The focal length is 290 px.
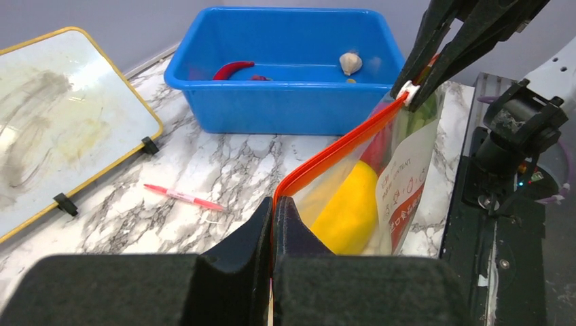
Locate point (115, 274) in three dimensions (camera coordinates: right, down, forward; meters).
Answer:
(-0.019, 0.012, 0.032)

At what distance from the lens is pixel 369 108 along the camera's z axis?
483 mm

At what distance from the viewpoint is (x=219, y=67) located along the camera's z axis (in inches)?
26.85

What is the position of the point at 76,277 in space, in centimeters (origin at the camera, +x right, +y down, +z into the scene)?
(-2.3, 1.2, 3.2)

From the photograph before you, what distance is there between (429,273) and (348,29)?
0.707 m

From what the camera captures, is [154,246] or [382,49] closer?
[154,246]

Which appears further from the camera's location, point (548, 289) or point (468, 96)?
point (468, 96)

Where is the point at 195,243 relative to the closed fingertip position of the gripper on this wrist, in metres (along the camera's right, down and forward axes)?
(-0.124, 0.087, 0.254)

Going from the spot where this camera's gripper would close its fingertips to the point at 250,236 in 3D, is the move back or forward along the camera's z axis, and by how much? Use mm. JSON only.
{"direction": "back", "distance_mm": 57}

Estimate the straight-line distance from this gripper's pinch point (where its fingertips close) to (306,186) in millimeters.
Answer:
19

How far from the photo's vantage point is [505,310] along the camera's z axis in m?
0.347

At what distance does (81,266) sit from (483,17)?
208 millimetres

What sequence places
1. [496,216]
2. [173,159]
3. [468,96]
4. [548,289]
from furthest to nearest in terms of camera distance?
[468,96] > [173,159] > [496,216] > [548,289]

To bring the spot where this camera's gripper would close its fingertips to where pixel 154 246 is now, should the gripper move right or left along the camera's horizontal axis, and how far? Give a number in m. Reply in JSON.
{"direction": "left", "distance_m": 0.179}

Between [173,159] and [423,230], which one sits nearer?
[423,230]

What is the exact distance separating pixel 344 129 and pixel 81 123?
0.425m

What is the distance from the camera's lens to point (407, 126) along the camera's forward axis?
213 millimetres

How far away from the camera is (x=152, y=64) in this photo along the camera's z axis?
0.735 metres

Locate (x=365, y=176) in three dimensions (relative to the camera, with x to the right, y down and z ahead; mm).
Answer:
(51, 7, 200)

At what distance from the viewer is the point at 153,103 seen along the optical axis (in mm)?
612

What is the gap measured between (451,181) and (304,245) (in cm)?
47.4

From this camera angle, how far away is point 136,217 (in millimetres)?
429

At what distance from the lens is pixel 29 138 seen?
1.342 feet

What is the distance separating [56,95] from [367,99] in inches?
18.57

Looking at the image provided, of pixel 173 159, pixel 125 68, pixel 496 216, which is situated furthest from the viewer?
pixel 125 68

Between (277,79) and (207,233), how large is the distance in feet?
1.312

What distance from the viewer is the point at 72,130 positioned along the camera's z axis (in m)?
0.438
